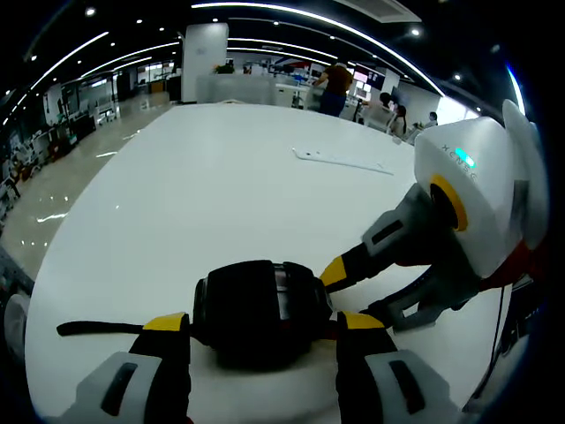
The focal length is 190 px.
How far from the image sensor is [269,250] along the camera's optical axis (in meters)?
0.205

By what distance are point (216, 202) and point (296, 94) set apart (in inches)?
142.58

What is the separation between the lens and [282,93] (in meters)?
2.520

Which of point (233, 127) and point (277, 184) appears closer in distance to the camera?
point (277, 184)

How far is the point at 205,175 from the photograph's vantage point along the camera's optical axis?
0.942 feet

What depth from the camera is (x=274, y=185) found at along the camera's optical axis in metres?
0.291

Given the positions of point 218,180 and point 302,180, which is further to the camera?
point 302,180

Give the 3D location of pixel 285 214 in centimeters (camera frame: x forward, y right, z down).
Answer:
(24.9, 2.0, -1.4)

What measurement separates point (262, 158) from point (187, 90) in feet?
17.972

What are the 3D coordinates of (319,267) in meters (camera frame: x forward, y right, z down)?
(0.198, 0.053, 0.047)

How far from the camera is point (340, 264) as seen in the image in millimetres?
143

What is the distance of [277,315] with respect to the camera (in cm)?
7.5

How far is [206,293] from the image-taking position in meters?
0.088

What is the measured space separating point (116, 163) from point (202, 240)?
0.316 meters

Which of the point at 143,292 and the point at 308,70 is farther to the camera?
the point at 308,70

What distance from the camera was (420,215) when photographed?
0.101 metres

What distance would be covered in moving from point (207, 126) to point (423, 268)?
59.6 cm

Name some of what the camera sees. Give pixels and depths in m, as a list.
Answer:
- tape measure (260, 305): 0.077 m
